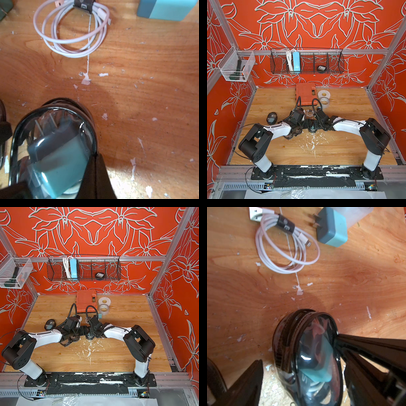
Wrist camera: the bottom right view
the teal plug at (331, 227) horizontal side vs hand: Right.
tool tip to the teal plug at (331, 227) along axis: 125 millimetres.
